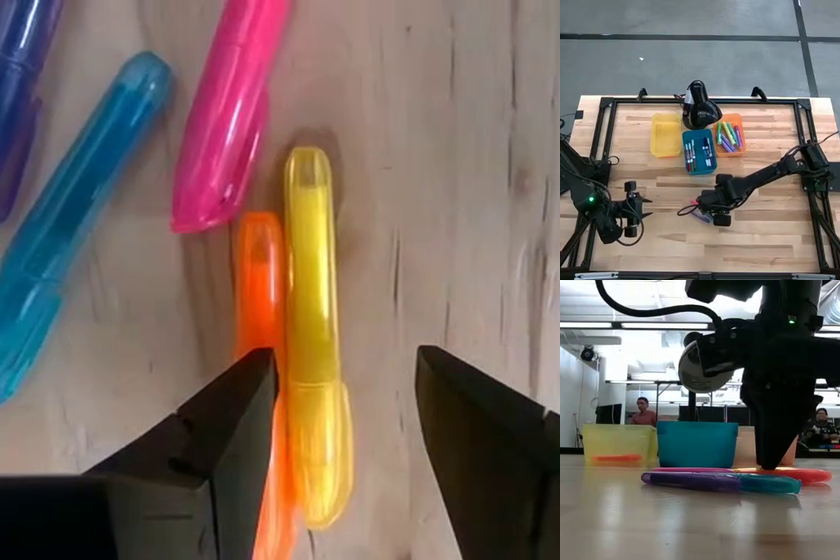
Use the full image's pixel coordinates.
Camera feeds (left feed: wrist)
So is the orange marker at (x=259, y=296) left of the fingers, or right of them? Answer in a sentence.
That's left.
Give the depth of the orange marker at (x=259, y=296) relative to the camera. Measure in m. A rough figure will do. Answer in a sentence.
Its depth is about 0.11 m.
